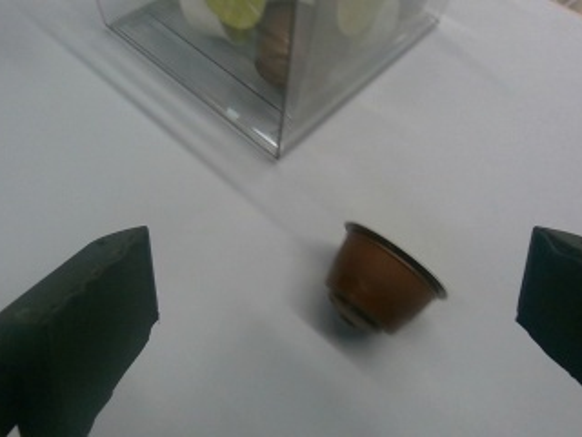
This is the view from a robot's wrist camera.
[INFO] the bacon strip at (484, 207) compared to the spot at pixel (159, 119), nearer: Not in view.
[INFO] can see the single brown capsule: Yes.
